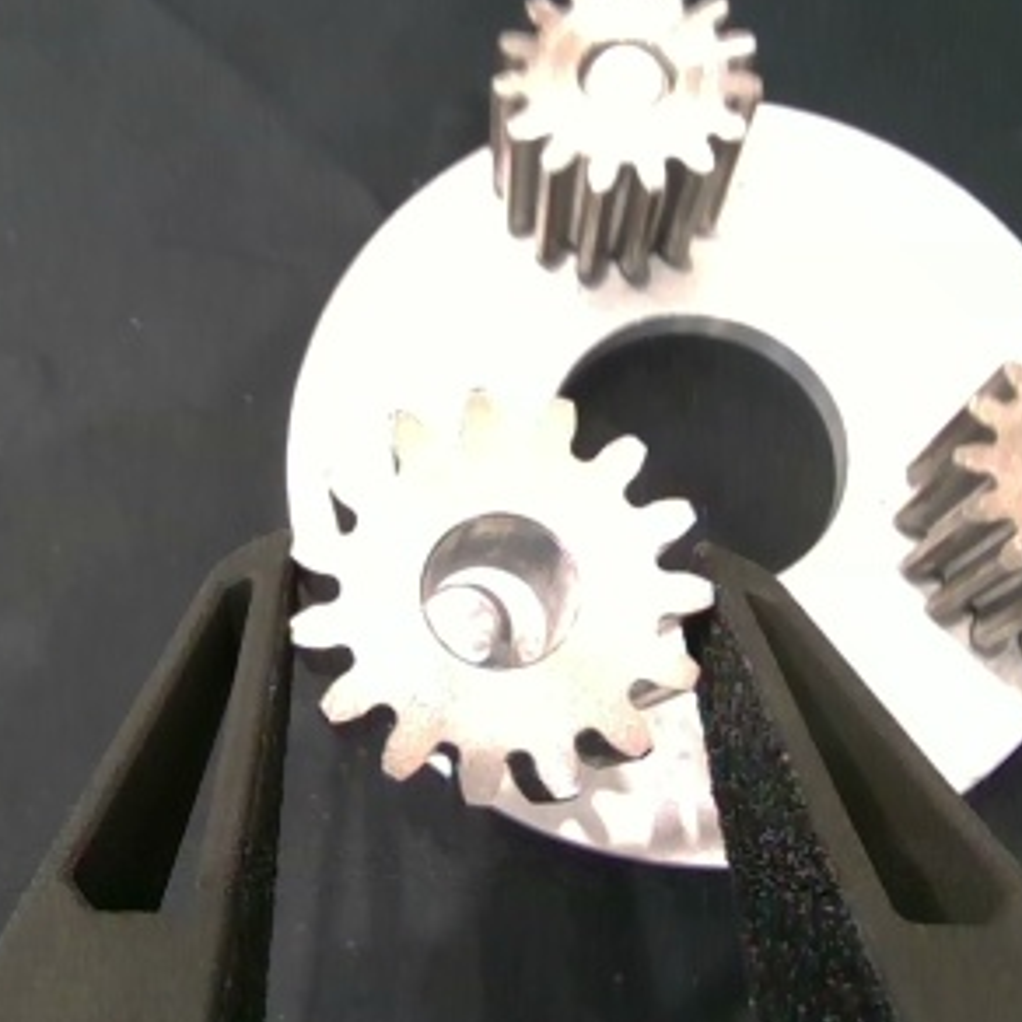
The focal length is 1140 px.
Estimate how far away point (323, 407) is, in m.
0.20
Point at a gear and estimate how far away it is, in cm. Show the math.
Location: (624, 92)
Edge pixels: (491, 133), (747, 133)
Span in the image = 747 - 491 = 256 px
Actual span ≈ 4.1 cm
Distance from the camera = focal length * actual span / span in the image = 1140 * 4.1 / 256 = 18.3 cm
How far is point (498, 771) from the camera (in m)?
0.10
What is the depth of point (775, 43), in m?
0.23
